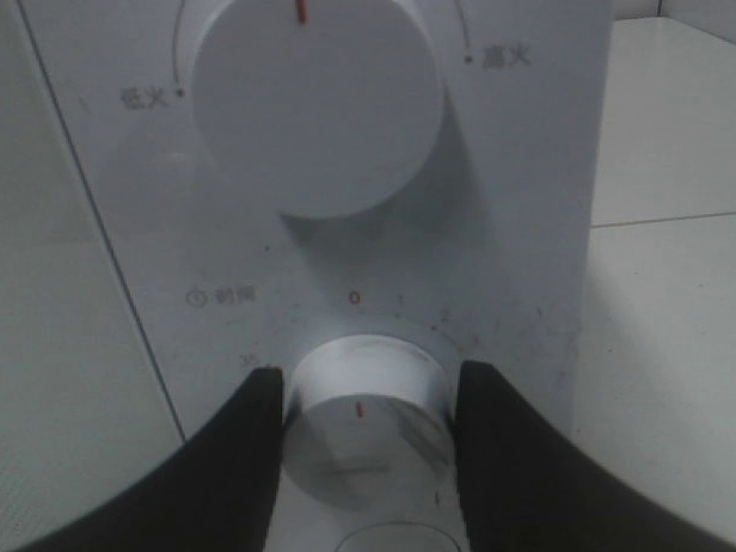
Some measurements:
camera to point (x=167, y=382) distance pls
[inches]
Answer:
Close to 5.5 inches.
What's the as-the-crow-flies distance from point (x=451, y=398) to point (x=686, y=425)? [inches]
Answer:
Around 7.3 inches.
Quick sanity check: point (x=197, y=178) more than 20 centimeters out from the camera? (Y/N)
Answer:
N
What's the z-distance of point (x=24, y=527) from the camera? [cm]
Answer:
About 17.1 centimeters from the camera.
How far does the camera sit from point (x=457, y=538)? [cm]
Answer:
Around 16.8 centimeters.
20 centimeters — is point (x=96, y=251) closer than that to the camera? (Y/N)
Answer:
Y
